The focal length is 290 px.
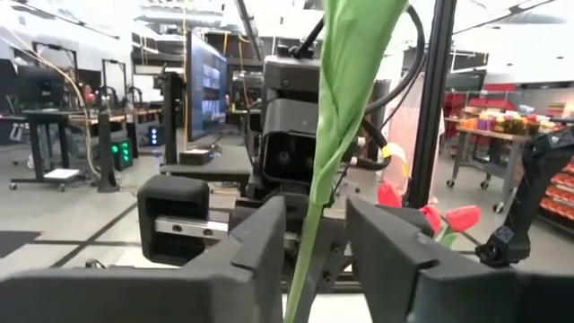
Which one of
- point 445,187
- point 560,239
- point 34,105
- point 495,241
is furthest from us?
point 445,187

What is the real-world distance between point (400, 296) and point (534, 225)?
429.7 cm

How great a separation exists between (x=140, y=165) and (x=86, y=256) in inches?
118.51

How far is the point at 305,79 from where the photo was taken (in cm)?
22.2

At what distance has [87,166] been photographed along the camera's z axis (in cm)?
435.0

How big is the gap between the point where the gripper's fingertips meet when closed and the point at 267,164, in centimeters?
8.8

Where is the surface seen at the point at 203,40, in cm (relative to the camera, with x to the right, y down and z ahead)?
(-36.6, -52.5, 122.7)

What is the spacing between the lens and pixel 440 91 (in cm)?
61.9

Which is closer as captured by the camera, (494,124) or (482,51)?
(494,124)

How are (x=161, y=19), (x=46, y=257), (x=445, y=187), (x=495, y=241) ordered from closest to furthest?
(x=495, y=241)
(x=46, y=257)
(x=445, y=187)
(x=161, y=19)

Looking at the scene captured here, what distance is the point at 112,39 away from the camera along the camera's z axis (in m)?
5.075

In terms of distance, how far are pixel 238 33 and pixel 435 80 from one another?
16.986ft

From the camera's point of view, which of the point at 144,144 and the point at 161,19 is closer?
the point at 161,19

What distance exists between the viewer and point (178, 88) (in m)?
1.257

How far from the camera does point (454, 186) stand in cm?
470.9

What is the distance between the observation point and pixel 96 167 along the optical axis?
4.293 m

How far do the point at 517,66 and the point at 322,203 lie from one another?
19.895ft

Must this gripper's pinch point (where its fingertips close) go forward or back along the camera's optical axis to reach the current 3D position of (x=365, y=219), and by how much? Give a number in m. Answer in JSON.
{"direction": "back", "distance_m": 0.023}

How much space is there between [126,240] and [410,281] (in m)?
3.106

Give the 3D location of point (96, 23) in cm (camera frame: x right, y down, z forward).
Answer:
(-327.5, -238.9, 487.6)

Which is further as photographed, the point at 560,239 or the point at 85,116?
the point at 85,116

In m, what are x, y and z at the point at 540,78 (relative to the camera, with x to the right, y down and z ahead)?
(3.858, -1.322, 4.417)

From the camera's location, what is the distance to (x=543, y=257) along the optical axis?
259.7 cm

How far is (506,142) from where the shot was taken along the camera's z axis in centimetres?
373.6

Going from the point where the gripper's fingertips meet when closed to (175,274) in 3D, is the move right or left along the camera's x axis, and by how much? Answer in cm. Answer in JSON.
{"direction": "left", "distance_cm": 2.4}

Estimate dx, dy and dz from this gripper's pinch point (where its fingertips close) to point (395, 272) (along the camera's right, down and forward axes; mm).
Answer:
(15, 6, -41)

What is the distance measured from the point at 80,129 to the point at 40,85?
799 millimetres
